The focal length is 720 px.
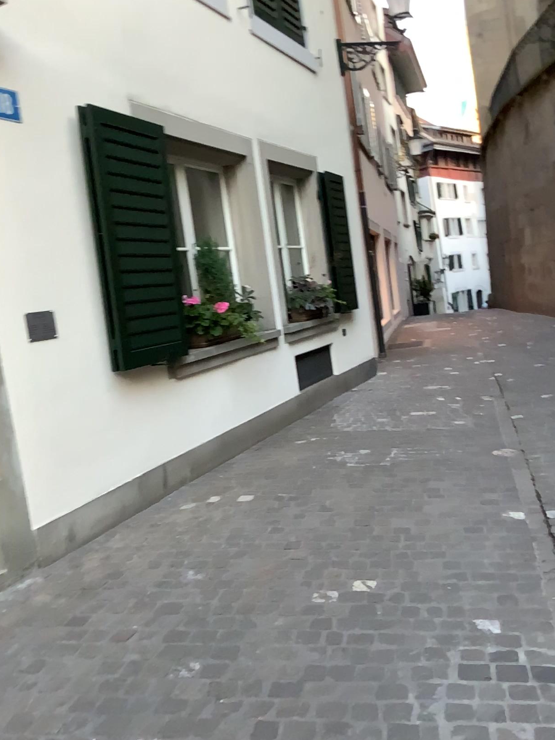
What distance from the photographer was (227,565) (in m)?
3.44

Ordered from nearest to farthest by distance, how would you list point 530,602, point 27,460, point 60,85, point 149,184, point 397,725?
1. point 397,725
2. point 530,602
3. point 27,460
4. point 60,85
5. point 149,184

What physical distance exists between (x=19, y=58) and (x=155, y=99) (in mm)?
1310

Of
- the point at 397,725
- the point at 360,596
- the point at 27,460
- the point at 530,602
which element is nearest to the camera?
the point at 397,725

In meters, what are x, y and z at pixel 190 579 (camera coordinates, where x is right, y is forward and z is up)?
(-0.40, 3.32, -0.95)

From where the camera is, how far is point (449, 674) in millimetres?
2385

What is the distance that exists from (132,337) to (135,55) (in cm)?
192

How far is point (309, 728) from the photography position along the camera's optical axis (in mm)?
2189

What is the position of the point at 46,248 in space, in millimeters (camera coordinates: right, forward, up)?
(-1227, 3884, 645)

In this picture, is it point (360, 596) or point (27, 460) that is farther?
point (27, 460)

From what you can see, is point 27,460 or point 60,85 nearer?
point 27,460

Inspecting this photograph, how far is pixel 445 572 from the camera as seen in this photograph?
315 cm

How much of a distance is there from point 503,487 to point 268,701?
2.29 meters

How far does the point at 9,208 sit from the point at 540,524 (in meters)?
3.07

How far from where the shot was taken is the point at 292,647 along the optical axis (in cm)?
266

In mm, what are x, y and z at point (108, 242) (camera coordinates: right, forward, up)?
(-992, 4273, 751)

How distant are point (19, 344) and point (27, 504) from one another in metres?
0.79

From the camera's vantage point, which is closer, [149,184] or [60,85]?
[60,85]

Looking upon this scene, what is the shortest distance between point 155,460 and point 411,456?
5.63ft

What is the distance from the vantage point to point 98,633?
9.50 ft

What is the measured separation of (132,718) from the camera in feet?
7.64

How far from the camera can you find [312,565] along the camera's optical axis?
3351 millimetres

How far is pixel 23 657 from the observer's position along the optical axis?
109 inches
